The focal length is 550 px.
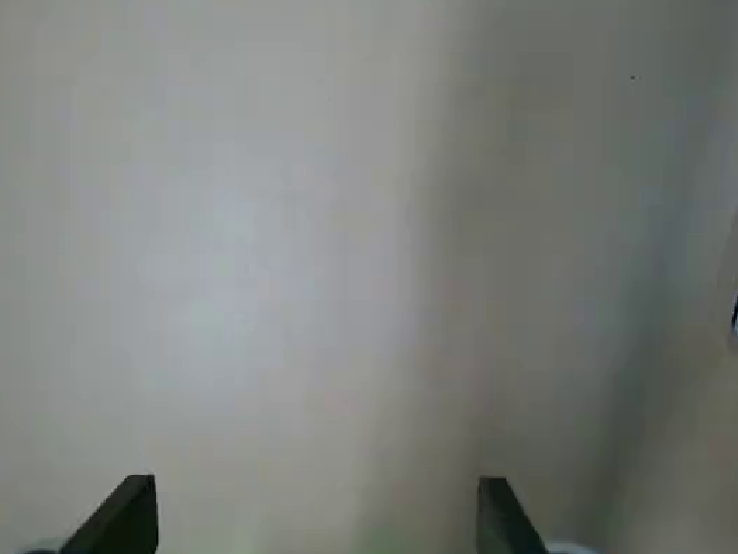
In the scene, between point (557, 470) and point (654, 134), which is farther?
point (557, 470)

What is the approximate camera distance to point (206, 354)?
0.60 metres

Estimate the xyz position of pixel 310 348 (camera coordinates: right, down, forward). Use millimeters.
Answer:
(-65, 80, 605)

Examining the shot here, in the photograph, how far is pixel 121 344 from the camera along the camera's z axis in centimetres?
59.7

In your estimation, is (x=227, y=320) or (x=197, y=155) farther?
(x=227, y=320)

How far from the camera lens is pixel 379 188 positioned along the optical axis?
1.871 feet

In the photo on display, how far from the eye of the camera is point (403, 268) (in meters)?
0.59

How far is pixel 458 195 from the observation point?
57.5 cm

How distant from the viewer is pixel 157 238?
1.880 feet

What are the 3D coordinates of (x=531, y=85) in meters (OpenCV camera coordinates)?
(0.160, -0.189, 0.555)

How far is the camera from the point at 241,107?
0.55 meters

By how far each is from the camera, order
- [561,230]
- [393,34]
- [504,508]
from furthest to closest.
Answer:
1. [561,230]
2. [393,34]
3. [504,508]

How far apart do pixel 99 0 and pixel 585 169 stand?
50.5cm

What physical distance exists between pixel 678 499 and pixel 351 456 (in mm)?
405

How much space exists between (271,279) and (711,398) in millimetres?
524

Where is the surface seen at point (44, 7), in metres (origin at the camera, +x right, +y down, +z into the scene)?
(-0.310, -0.257, 0.523)

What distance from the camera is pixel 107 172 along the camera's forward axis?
55.7cm

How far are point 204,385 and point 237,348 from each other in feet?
0.20

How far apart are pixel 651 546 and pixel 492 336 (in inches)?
14.01

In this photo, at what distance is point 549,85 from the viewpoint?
1.822ft

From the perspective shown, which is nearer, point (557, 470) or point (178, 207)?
point (178, 207)

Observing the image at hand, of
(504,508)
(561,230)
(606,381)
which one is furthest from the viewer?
(606,381)

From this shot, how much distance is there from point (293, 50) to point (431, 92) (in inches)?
5.55
